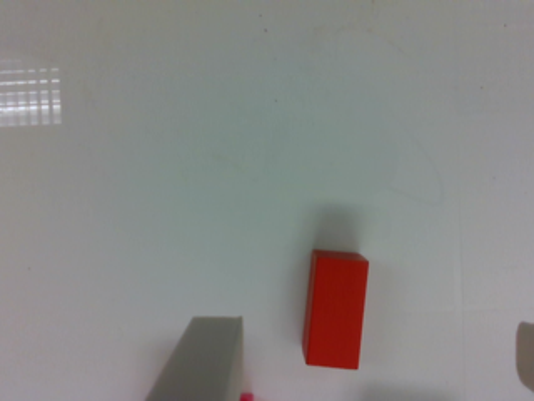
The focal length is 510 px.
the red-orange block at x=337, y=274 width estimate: 2.9 centimetres
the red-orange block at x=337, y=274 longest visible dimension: 6.1 centimetres
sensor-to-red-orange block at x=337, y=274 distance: 27.5 centimetres
